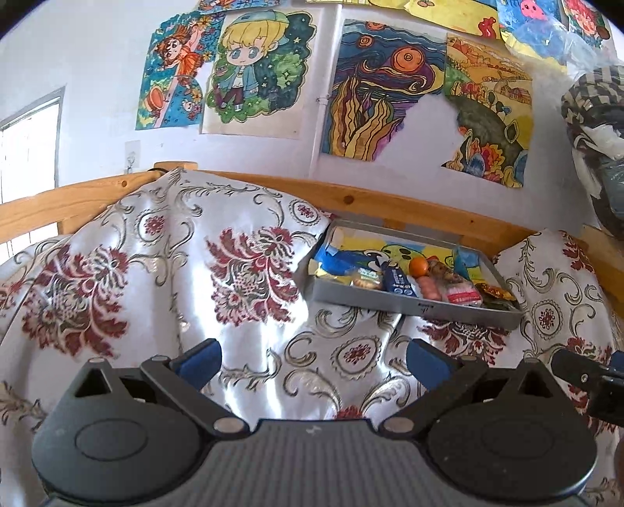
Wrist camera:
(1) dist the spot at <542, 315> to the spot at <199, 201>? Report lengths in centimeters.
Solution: Close to 63.2 centimeters.
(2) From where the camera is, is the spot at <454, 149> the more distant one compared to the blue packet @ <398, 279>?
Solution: Yes
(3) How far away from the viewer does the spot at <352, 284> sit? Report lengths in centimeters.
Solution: 43.8 centimeters from the camera.
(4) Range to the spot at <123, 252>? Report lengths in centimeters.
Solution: Estimated at 34.4 centimeters.
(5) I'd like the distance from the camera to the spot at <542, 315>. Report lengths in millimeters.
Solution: The depth is 396 millimeters.
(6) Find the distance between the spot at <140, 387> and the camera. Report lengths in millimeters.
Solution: Approximately 77 millimeters.
